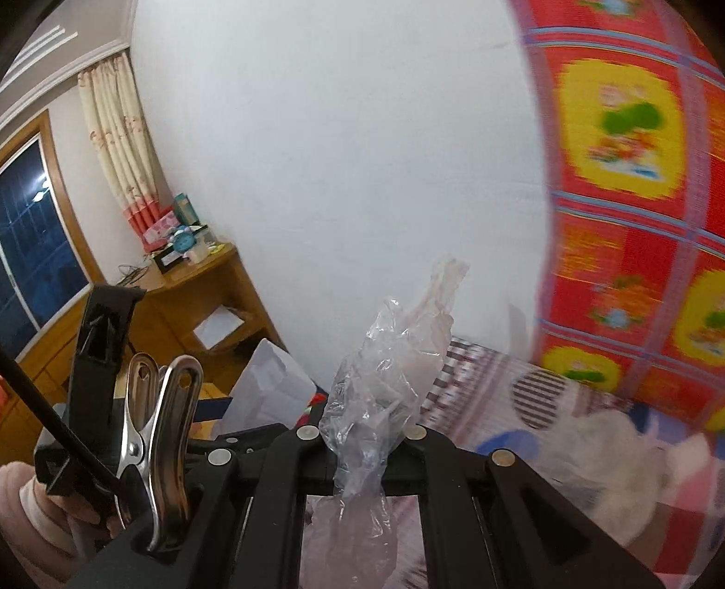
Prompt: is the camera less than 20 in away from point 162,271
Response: no

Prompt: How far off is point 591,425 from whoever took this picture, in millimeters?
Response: about 218 mm

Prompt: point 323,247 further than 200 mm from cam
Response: yes

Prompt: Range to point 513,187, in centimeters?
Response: about 23.3 cm

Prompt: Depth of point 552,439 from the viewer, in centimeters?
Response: about 23.0 cm

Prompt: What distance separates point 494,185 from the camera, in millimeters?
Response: about 247 mm

